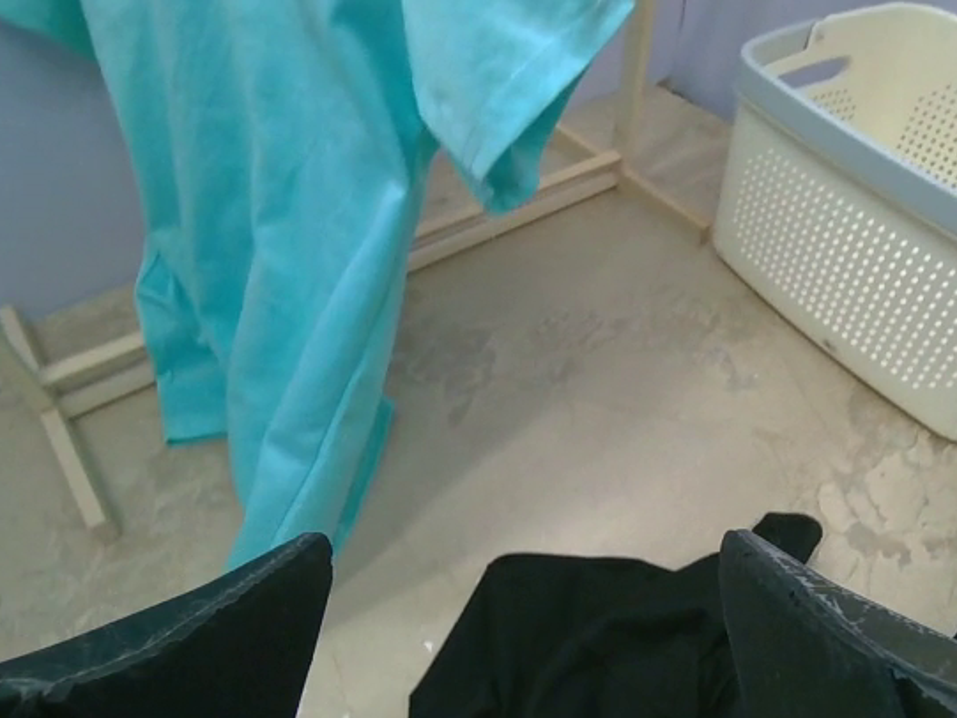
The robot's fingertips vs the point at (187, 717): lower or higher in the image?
Higher

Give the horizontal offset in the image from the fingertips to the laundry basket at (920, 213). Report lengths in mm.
Right by 259 mm

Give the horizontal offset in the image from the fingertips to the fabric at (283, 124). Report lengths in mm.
Left by 129 mm

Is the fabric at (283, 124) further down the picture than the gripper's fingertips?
No

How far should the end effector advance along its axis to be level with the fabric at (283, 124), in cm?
~26.3 cm

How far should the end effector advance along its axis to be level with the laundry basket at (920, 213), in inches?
~13.6 in

